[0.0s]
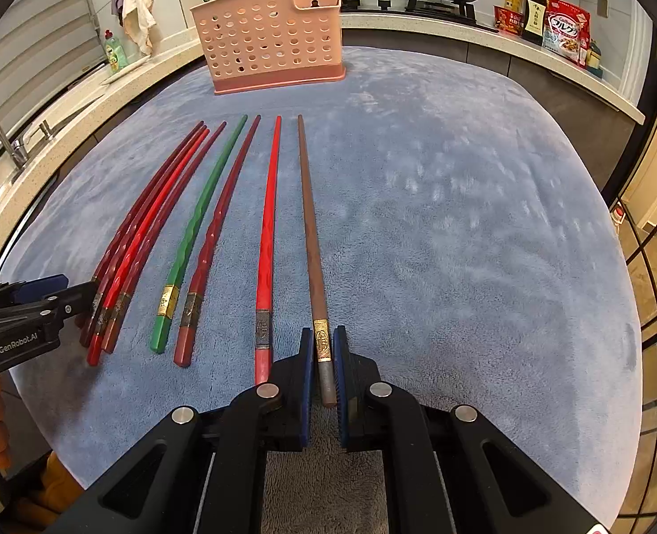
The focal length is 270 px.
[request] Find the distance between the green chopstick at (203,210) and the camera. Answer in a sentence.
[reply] The picture puts the green chopstick at (203,210) at a depth of 0.176 m.
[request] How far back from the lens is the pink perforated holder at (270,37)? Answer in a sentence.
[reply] The pink perforated holder at (270,37) appears at a camera distance of 0.242 m.
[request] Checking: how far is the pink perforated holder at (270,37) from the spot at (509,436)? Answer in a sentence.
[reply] The estimated distance from the spot at (509,436) to the pink perforated holder at (270,37) is 0.417 m.
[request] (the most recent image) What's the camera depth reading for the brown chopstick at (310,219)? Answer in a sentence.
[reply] The picture puts the brown chopstick at (310,219) at a depth of 0.164 m.
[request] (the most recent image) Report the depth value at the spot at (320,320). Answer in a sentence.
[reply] The z-distance from the camera to the spot at (320,320) is 0.128 m.
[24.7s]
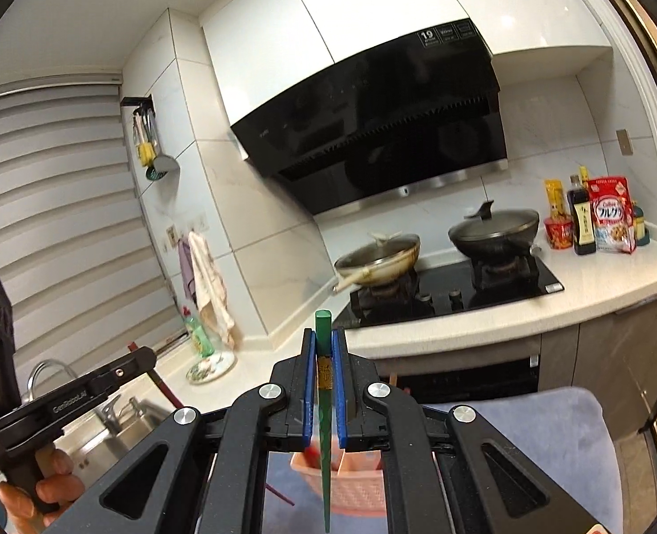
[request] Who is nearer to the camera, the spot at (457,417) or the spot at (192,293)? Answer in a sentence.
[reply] Of the spot at (457,417) and the spot at (192,293), the camera is closer to the spot at (457,417).
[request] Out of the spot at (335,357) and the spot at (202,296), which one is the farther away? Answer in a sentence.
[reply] Of the spot at (335,357) and the spot at (202,296), the more distant from the viewpoint is the spot at (202,296).
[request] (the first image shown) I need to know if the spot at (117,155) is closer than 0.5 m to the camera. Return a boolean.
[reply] true
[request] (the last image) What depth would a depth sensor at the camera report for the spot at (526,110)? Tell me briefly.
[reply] The spot at (526,110) is at a depth of 0.778 m.
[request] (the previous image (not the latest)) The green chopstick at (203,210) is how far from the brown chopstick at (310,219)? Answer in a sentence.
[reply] In the real scene, the brown chopstick at (310,219) and the green chopstick at (203,210) are separated by 0.078 m, point to point.
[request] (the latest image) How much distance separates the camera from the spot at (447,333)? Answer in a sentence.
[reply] Looking through the camera, the spot at (447,333) is about 0.638 m away.
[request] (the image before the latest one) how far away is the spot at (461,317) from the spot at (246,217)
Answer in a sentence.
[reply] The spot at (461,317) lies at a distance from the spot at (246,217) of about 0.140 m.
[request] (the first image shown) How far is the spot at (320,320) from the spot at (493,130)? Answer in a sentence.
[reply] Measured point to point, the spot at (320,320) and the spot at (493,130) are 0.251 m apart.
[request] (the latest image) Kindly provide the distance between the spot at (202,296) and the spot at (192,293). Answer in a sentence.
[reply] distance from the spot at (202,296) to the spot at (192,293) is roughly 0.057 m
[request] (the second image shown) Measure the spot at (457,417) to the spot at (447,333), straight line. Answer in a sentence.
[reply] The spot at (457,417) and the spot at (447,333) sit about 0.644 m from each other.
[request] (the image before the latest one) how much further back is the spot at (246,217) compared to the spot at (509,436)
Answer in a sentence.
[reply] Relative to the camera, the spot at (246,217) is deeper than the spot at (509,436) by 0.082 m.
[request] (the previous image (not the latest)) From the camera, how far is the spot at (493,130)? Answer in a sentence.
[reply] The camera is separated from the spot at (493,130) by 0.217 m.
